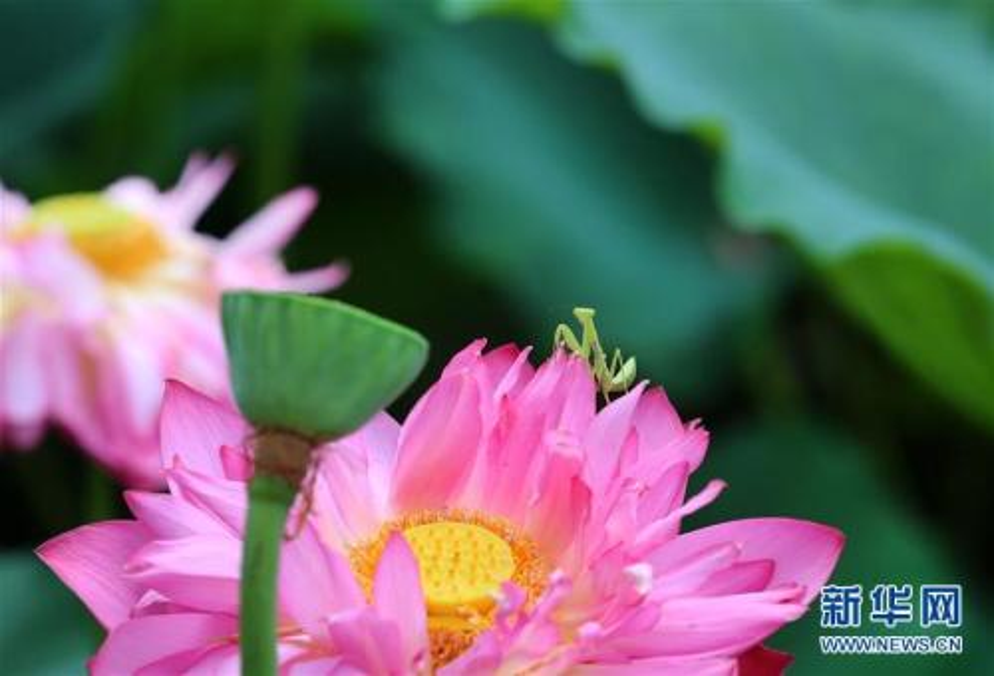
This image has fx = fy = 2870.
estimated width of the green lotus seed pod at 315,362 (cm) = 5.2
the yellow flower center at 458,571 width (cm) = 6.2
